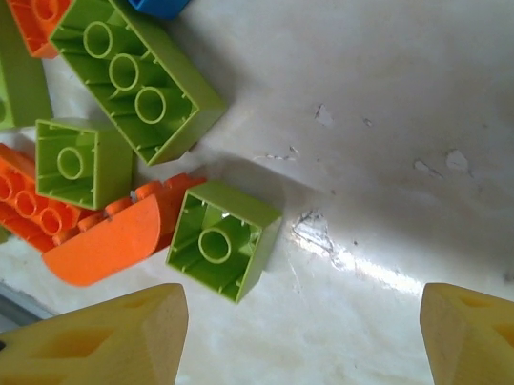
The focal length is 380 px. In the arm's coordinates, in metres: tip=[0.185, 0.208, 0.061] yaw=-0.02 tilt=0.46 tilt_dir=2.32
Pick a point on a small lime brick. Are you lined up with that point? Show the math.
Small lime brick: at (223, 239)
Going straight down, the gripper lands at: (346, 239)
Gap right in the image ≈ -0.042 m
Gap up in the image ≈ 0.000 m
Image right, in the arm's axes = (cos(yaw), sin(yaw)) = (cos(-0.02), sin(-0.02)) = (1.000, -0.020)
Image up, in the arm's axes = (-sin(yaw), cos(yaw)) = (0.020, 1.000)
Move = gap right · image right + gap up · image up = -0.042 · (1.000, -0.020) + 0.000 · (0.020, 1.000) = (-0.042, 0.001) m
Target = tip + move = (0.185, 0.208) + (-0.042, 0.001) = (0.143, 0.209) m
Length of the move = √((-0.042)² + 0.001²) = 0.042 m
Lined up (within 0.02 m)? 0.042 ≥ 0.02, so no
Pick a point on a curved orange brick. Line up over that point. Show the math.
Curved orange brick: at (112, 241)
Going straight down, the gripper lands at: (346, 239)
Gap right in the image ≈ -0.078 m
Gap up in the image ≈ 0.000 m
Image right, in the arm's axes = (cos(yaw), sin(yaw)) = (cos(-0.02), sin(-0.02)) = (1.000, -0.020)
Image up, in the arm's axes = (-sin(yaw), cos(yaw)) = (0.020, 1.000)
Move = gap right · image right + gap up · image up = -0.078 · (1.000, -0.020) + 0.000 · (0.020, 1.000) = (-0.078, 0.002) m
Target = tip + move = (0.185, 0.208) + (-0.078, 0.002) = (0.107, 0.210) m
Length of the move = √((-0.078)² + 0.002²) = 0.078 m
Lined up to begin with (within 0.02 m)? 0.078 ≥ 0.02, so no
